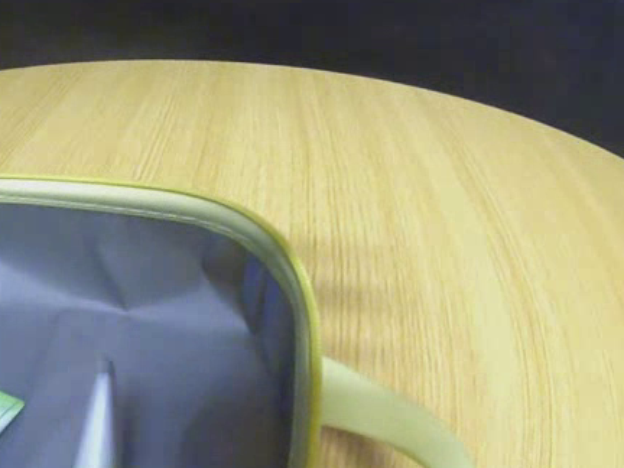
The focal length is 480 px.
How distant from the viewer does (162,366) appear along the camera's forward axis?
19.3 cm

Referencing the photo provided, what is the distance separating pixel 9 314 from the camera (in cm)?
19.1

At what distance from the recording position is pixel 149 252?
0.655 ft

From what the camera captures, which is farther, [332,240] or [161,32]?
[161,32]

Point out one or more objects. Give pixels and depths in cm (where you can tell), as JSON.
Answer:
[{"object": "table", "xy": [517, 228]}, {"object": "open suitcase", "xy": [71, 228], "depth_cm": 19.3}]

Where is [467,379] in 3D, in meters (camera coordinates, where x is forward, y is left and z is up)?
(0.238, -0.094, -0.079)

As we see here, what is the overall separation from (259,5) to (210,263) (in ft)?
1.044

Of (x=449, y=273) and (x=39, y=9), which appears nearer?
(x=449, y=273)

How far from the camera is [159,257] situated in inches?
7.91

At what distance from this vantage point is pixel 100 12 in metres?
0.374

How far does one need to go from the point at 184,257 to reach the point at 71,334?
71 millimetres

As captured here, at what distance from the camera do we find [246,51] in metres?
0.440

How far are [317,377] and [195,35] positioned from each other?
0.398 metres

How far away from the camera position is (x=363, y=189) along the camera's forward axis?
327 mm

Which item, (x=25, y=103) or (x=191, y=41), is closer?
(x=25, y=103)

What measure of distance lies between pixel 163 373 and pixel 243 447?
0.053 meters

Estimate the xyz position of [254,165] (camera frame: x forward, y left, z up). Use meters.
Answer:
(0.324, 0.037, 0.054)

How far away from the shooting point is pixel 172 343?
0.203 m
